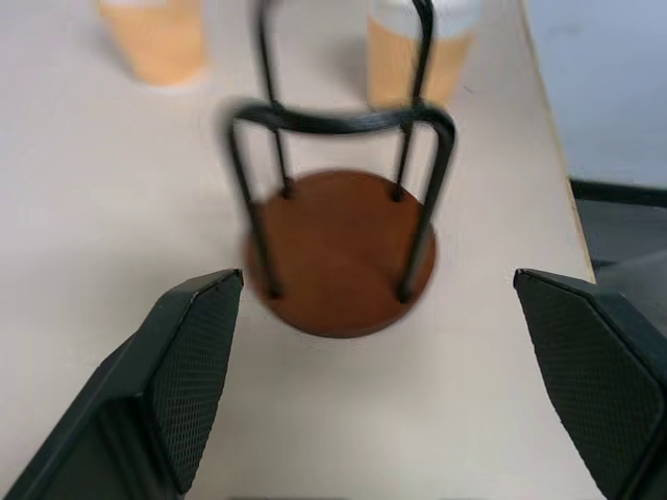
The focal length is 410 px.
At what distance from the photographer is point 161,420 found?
0.062m

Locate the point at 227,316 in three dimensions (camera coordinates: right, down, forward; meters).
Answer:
(-0.024, 0.015, 0.094)

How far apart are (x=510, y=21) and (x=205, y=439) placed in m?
0.389

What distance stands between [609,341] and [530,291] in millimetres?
30

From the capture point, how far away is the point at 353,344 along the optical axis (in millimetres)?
195

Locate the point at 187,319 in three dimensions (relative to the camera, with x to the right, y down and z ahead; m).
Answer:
(-0.025, 0.012, 0.071)

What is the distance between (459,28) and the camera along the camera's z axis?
0.222 metres

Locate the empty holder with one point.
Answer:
(340,244)

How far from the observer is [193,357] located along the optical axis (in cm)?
7.2

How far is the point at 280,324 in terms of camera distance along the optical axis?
19.9 centimetres

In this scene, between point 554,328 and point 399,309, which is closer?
point 554,328

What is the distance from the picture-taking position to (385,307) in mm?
197

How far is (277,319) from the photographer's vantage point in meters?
0.200

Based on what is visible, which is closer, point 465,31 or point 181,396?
point 181,396

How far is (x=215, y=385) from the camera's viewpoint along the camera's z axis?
0.084 meters

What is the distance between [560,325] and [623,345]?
1.8 cm

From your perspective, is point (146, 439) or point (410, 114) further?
point (410, 114)

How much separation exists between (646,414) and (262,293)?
16.5 cm
